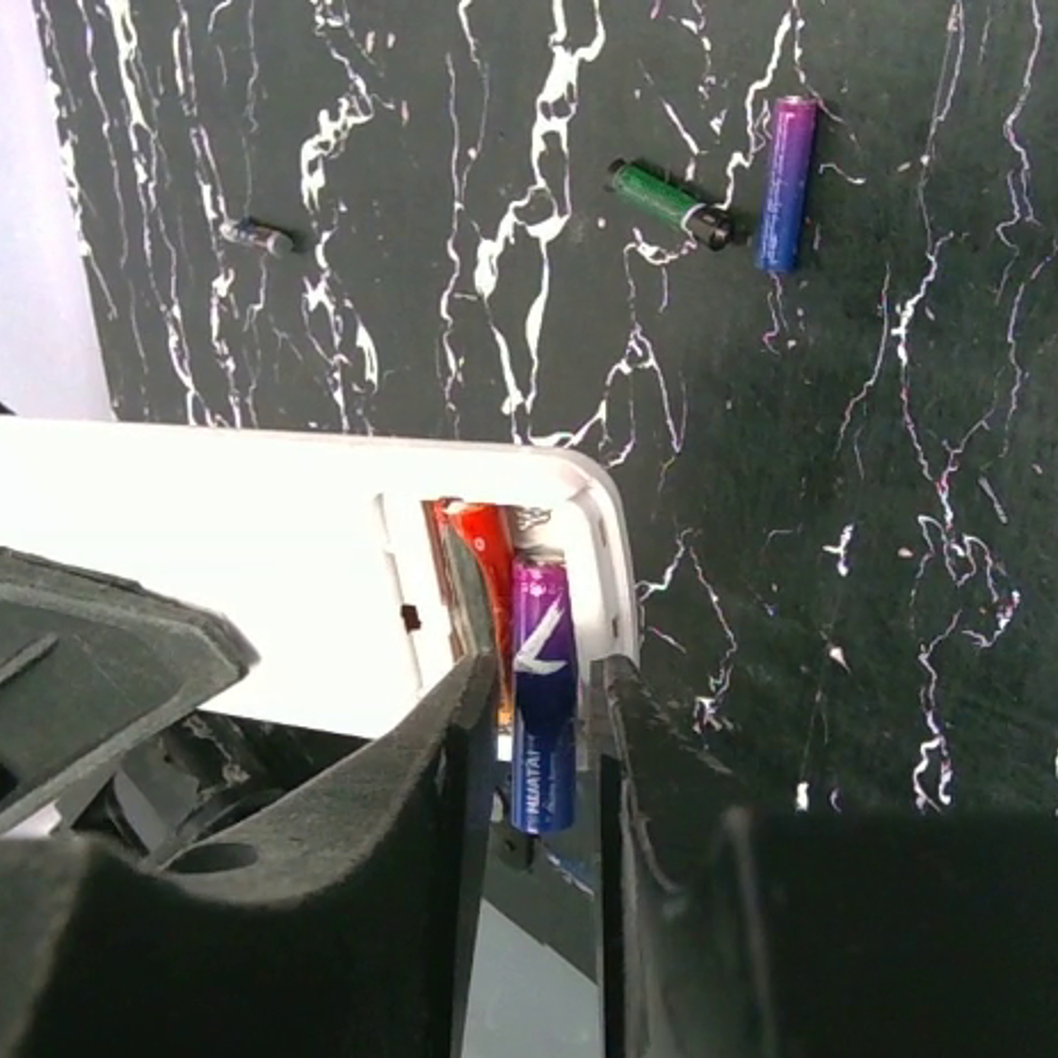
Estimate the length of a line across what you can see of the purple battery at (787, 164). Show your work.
Physical span ≈ 4.2 cm
Edges: (777, 271), (795, 96)
Apparent span = sqrt((795 - 777)^2 + (271 - 96)^2) = 176 px
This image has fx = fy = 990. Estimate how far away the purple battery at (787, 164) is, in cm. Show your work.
Depth = focal length * physical span / apparent span = 990 * 4.2 / 176 = 23.6 cm
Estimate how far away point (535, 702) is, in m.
0.150
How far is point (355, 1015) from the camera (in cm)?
7.6
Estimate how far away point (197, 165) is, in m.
0.460
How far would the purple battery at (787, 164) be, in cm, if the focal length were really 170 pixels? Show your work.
Depth = focal length * physical span / apparent span = 170 * 4.2 / 176 = 4.1 cm
